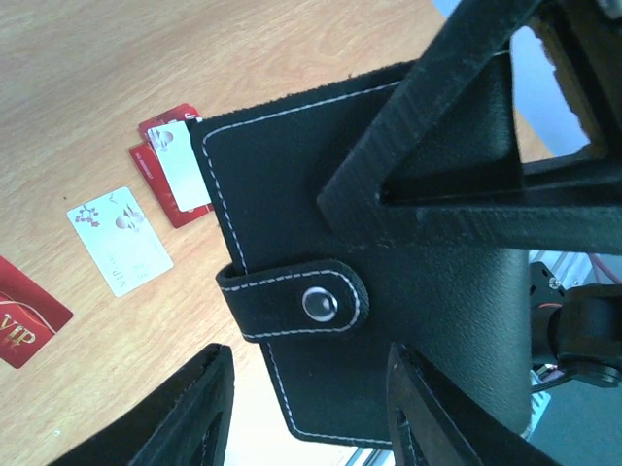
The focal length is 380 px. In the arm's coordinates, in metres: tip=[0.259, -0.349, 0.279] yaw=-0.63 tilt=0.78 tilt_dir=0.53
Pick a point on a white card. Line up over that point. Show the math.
White card: at (118, 235)
Where the gripper would land: (289, 359)
Error right in the image ≈ -0.079 m
Error up in the image ≈ 0.086 m
Image right, in the arm's axes = (cos(yaw), sin(yaw)) = (cos(-0.63), sin(-0.63)) = (0.808, -0.589)
Image up, in the arm's axes = (-sin(yaw), cos(yaw)) = (0.589, 0.808)
Move = error right × image right + error up × image up = -0.079 × (0.808, -0.589) + 0.086 × (0.589, 0.808) = (-0.013, 0.116) m
Goal = tip + move = (0.259, -0.349) + (-0.013, 0.116) = (0.246, -0.233) m
Distance to move = √((-0.013)² + 0.116²) = 0.117 m
Already lined up (within 0.02 m)? 0.117 ≥ 0.02, so no
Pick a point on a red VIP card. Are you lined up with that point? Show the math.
Red VIP card: at (185, 112)
Where the gripper would land: (289, 359)
Error right in the image ≈ -0.034 m
Error up in the image ≈ 0.214 m
Image right, in the arm's axes = (cos(yaw), sin(yaw)) = (cos(-0.63), sin(-0.63)) = (0.808, -0.589)
Image up, in the arm's axes = (-sin(yaw), cos(yaw)) = (0.589, 0.808)
Move = error right × image right + error up × image up = -0.034 × (0.808, -0.589) + 0.214 × (0.589, 0.808) = (0.099, 0.193) m
Goal = tip + move = (0.259, -0.349) + (0.099, 0.193) = (0.358, -0.156) m
Distance to move = √(0.099² + 0.193²) = 0.217 m
Lined up (within 0.02 m)? 0.217 ≥ 0.02, so no
